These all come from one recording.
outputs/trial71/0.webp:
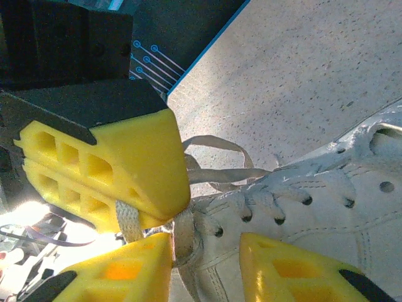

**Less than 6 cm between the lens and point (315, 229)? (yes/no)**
No.

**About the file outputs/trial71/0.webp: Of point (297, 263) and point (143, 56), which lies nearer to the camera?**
Point (297, 263).

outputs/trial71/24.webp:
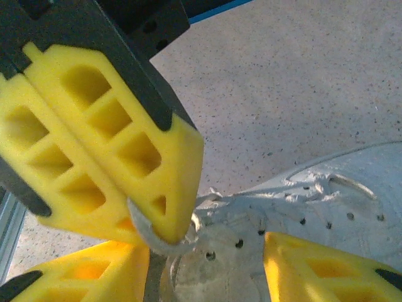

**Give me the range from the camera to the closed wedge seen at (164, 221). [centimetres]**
7.0 cm.

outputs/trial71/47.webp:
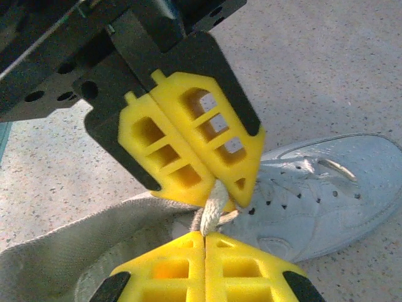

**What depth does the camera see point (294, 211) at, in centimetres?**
14.7 cm.

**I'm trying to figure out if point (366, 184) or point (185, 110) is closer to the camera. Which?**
Point (185, 110).

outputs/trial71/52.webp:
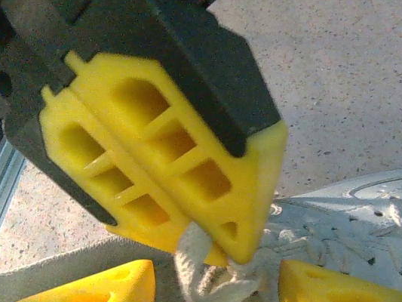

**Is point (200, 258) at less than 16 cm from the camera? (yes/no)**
Yes.

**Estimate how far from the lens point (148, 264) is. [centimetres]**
8.7 cm.

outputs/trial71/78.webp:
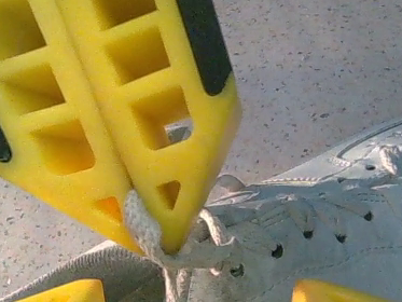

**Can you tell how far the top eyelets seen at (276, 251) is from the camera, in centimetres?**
13.1 cm.

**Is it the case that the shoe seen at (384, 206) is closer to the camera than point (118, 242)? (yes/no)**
No.

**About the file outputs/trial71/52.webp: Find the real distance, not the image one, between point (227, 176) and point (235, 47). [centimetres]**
3.7 cm.

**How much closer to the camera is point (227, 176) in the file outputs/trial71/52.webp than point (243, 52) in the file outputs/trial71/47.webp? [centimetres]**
29.9 cm.

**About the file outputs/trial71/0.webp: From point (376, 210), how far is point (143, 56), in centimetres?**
63.9 cm.

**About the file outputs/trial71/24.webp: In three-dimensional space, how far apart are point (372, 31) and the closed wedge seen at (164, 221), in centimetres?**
40.4 cm.

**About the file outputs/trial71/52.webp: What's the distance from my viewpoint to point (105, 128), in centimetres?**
6.6 cm.

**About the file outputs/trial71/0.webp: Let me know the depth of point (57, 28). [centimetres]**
10.2 cm.

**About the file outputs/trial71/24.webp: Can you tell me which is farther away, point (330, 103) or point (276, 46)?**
Point (276, 46).

